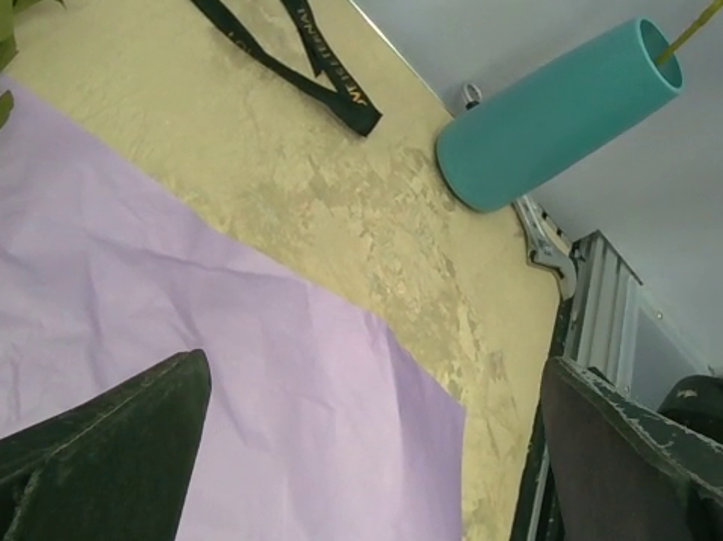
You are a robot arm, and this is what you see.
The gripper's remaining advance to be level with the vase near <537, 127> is 375 millimetres.
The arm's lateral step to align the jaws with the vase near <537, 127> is 119 millimetres to the right.
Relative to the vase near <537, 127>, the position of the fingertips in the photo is lower.
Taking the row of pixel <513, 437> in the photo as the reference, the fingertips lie above it.
